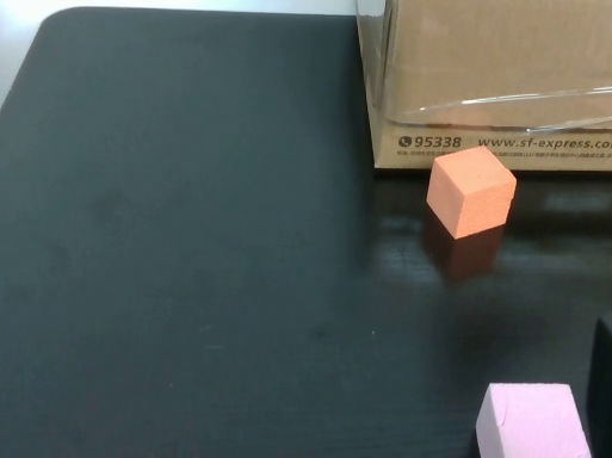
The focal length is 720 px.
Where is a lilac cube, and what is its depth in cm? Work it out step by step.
Position in the image: (533, 424)
Edge pixels: (476, 420), (580, 420)
Size in pixels = 580 - 476 = 104 px
Real size ≈ 4.5 cm
Distance = focal length × real size / size in pixels = 720 × 4.5 / 104 = 31.2 cm
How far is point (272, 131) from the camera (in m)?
0.497
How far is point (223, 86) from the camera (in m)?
0.535
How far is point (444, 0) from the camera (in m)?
0.383
